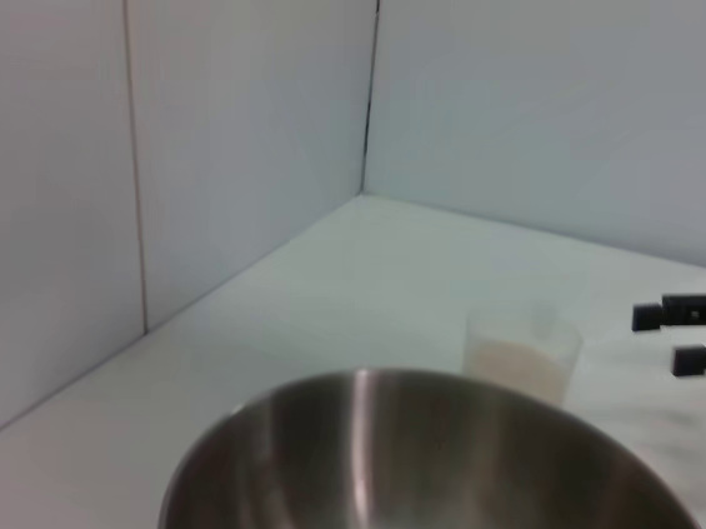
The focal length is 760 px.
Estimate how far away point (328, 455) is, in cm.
40.1
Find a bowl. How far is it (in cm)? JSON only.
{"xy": [431, 500], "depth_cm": 41.3}
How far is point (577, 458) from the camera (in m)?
0.38
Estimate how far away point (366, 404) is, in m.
0.41
